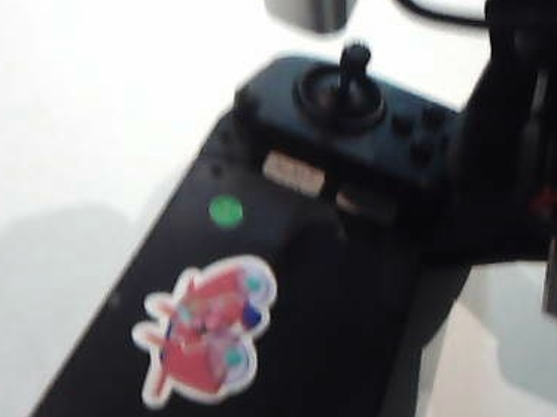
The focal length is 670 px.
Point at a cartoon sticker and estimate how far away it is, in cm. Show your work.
Pixel: (206, 328)
Endpoints: (135, 343), (268, 323)
Apparent size = √((268 − 135)² + (343 − 323)²) = 134 px
Actual size ≈ 3.6 cm
Depth = focal length × actual size ÷ apparent size = 670 × 3.6 ÷ 134 = 18.0 cm
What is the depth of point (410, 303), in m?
0.202
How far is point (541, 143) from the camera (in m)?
0.170
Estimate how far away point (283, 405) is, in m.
0.175
